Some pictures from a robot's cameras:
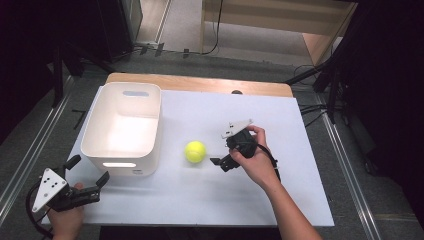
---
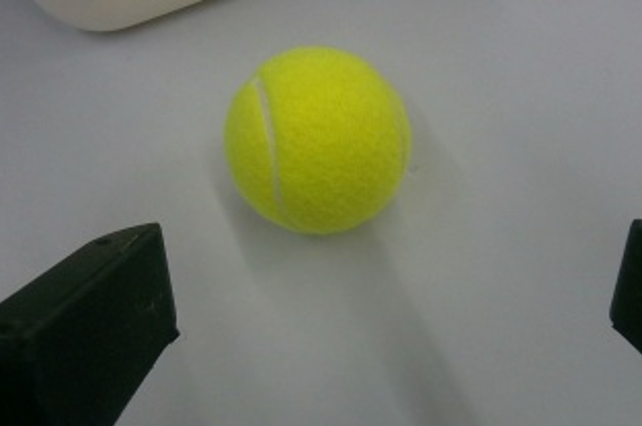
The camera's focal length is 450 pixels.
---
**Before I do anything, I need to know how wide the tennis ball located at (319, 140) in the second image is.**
6.3 centimetres

